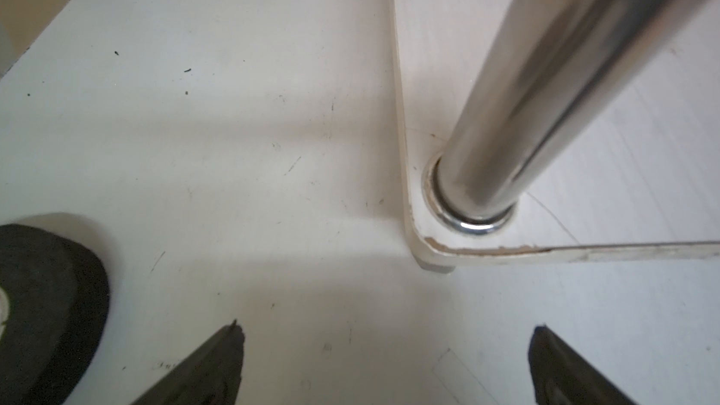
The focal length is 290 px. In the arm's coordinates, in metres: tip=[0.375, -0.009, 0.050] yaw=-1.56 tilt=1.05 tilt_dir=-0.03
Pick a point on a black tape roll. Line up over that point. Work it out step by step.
Black tape roll: at (50, 275)
Spot straight below the gripper: (380, 351)
Offset right in the image ≈ -0.139 m
Offset up in the image ≈ 0.024 m
Image right, in the arm's axes = (cos(yaw), sin(yaw)) = (cos(-1.56), sin(-1.56)) = (0.011, -1.000)
Image up, in the arm's axes = (-sin(yaw), cos(yaw)) = (1.000, 0.011)
Move = offset right × image right + offset up × image up = -0.139 × (0.011, -1.000) + 0.024 × (1.000, 0.011) = (0.022, 0.139) m
Goal = tip + move = (0.375, -0.009) + (0.022, 0.139) = (0.397, 0.130) m
Distance to move = √(0.022² + 0.139²) = 0.141 m
Lined up before moving (within 0.02 m)? 0.141 ≥ 0.02, so no
